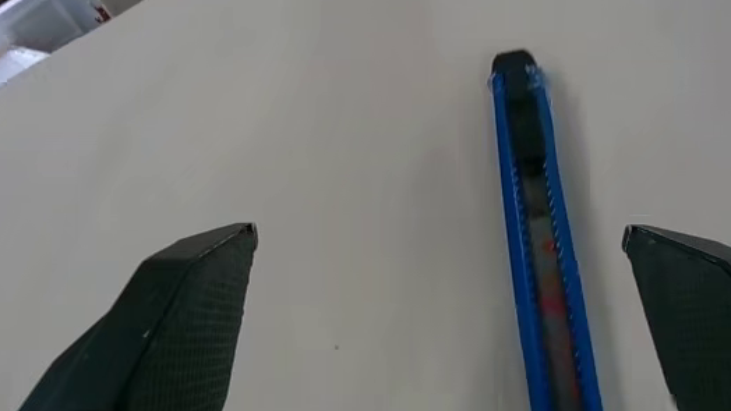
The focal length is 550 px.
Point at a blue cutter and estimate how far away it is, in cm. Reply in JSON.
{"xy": [548, 293], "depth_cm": 13.9}
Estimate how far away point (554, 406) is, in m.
0.125
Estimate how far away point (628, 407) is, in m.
0.125
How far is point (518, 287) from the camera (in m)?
0.144
